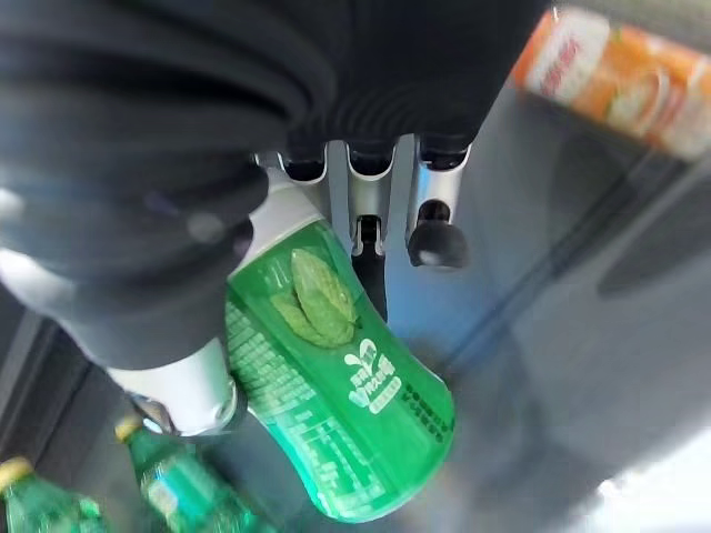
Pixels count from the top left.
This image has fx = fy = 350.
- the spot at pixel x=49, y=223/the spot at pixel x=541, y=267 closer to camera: the spot at pixel x=49, y=223
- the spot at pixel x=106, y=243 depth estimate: 51 mm
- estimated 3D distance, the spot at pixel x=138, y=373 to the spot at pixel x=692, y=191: 348 mm
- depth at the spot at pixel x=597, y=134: 270 mm
